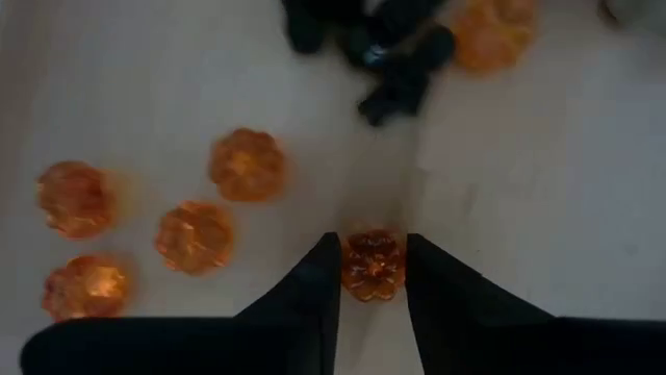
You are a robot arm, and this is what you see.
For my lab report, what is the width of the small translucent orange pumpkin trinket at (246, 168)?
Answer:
2.5 centimeters
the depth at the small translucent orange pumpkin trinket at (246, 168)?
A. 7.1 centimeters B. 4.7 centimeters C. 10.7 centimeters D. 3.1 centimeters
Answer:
C. 10.7 centimeters
